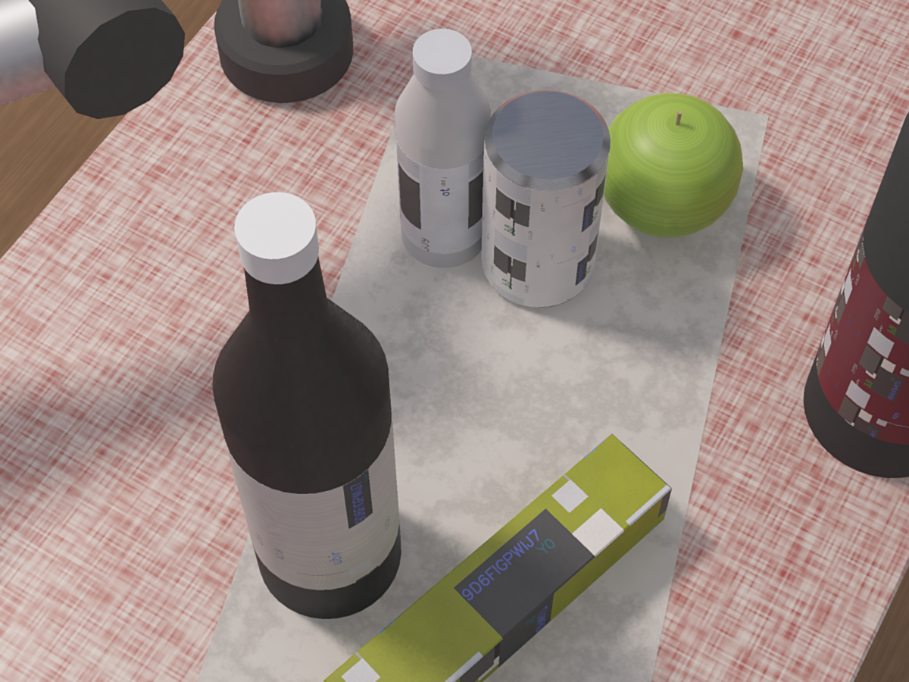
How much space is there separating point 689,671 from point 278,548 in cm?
22.1

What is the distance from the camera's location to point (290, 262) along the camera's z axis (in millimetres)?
599

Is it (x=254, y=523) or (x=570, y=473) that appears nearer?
(x=254, y=523)

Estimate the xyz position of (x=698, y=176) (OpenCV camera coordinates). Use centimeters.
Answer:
(13.5, -9.1, 90.4)

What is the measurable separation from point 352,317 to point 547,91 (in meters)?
0.228

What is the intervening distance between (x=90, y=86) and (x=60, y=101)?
1.403 metres

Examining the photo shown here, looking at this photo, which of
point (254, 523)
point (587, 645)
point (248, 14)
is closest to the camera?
point (254, 523)

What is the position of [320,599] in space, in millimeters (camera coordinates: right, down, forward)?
(-68, 130, 817)

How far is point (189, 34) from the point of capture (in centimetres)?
216.3

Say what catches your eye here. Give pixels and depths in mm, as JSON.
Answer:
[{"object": "can", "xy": [542, 196], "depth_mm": 840}]

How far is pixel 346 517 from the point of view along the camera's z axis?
743 mm

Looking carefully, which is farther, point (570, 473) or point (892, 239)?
point (570, 473)

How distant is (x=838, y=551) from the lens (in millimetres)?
861

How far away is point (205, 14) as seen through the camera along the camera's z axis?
7.154ft

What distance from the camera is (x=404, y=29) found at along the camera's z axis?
1.047 metres

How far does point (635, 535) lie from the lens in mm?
848

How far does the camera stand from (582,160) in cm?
84.0

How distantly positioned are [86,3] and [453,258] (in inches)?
11.20
